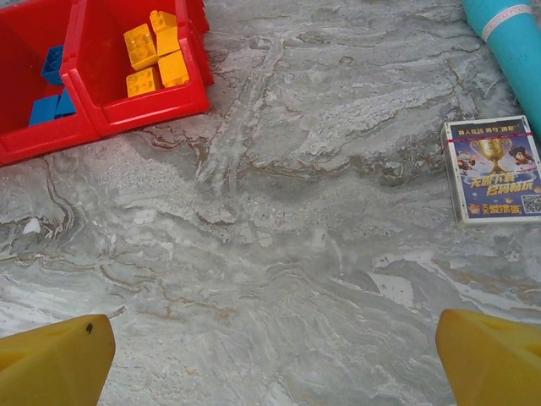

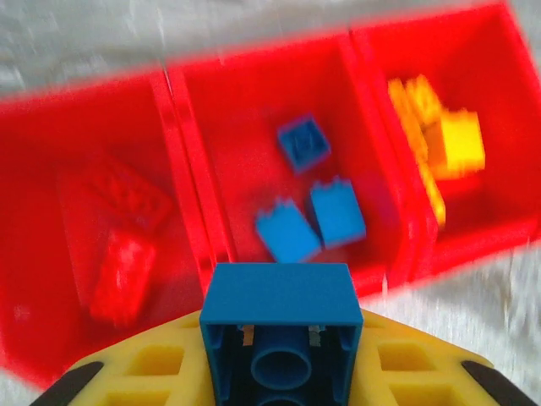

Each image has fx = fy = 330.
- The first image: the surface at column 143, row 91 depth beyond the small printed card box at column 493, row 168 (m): 0.11
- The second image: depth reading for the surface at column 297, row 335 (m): 0.07
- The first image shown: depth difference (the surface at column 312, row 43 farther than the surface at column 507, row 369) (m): 0.30
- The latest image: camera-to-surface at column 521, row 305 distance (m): 0.27
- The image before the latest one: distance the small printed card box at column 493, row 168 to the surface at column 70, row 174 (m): 0.41
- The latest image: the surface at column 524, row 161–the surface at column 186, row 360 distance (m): 0.28
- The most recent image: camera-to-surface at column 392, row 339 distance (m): 0.07
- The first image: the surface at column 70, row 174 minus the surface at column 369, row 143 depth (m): 0.06
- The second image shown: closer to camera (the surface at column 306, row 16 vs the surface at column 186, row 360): surface at column 186, row 360
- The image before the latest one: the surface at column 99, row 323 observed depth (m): 0.09
